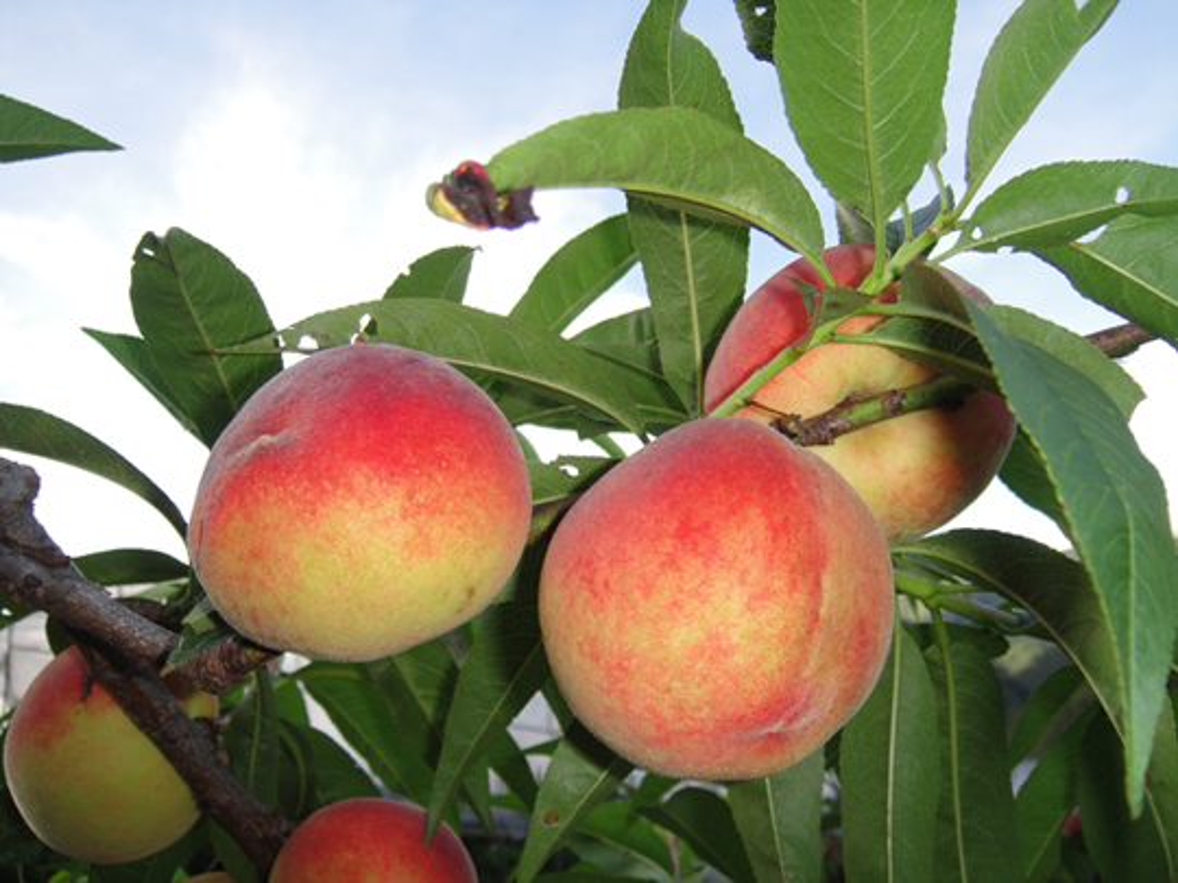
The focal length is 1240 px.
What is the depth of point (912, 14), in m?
0.255
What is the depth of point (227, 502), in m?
0.246
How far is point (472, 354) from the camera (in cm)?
28.5
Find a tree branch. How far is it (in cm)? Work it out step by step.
Position in the image: (915, 397)
Edge pixels: (775, 428), (1155, 336)
Size in the image = √((1155 - 775)² + (428 - 336)²) = 391 px
Real size ≈ 9.1 cm
Depth = focal length · real size / size in the image = 1240 · 9.1 / 391 = 28.9 cm
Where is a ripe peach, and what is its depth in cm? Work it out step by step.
Position in the image: (718, 605)
Edge pixels: (627, 757), (806, 452)
Size in the image = √((806 - 627)² + (757 - 452)²) = 354 px
Real size ≈ 7.0 cm
Depth = focal length · real size / size in the image = 1240 · 7.0 / 354 = 24.5 cm
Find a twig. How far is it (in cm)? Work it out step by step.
Position in the image: (188, 751)
Edge pixels: (77, 631), (275, 855)
Size in the image = √((275 - 77)² + (855 - 631)²) = 299 px
Real size ≈ 9.0 cm
Depth = focal length · real size / size in the image = 1240 · 9.0 / 299 = 37.3 cm
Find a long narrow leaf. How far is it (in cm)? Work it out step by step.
Position in the image: (474, 347)
Edge pixels: (234, 347), (622, 382)
Size in the image = √((622 - 234)² + (382 - 347)²) = 390 px
Real size ≈ 9.0 cm
Depth = focal length · real size / size in the image = 1240 · 9.0 / 390 = 28.6 cm
